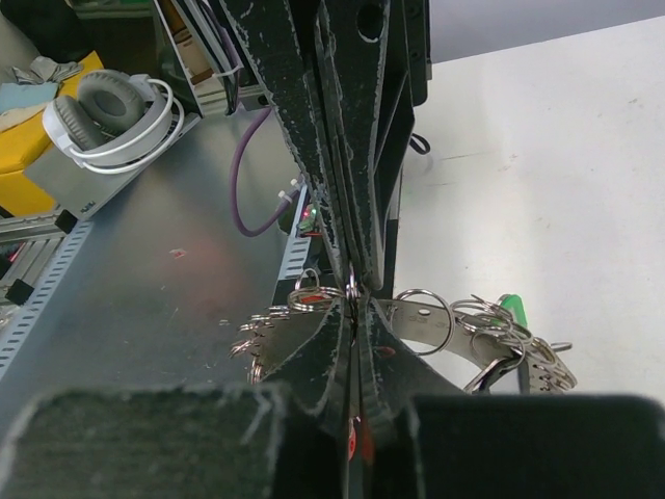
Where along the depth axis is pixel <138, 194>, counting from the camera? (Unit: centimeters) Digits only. 67.5
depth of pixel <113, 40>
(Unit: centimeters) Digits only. 224.3
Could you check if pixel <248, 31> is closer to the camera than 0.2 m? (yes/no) yes
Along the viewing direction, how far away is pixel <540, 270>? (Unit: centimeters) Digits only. 37.8
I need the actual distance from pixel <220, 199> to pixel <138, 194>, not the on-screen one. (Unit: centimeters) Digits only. 15.4
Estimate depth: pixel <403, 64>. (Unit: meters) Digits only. 0.162
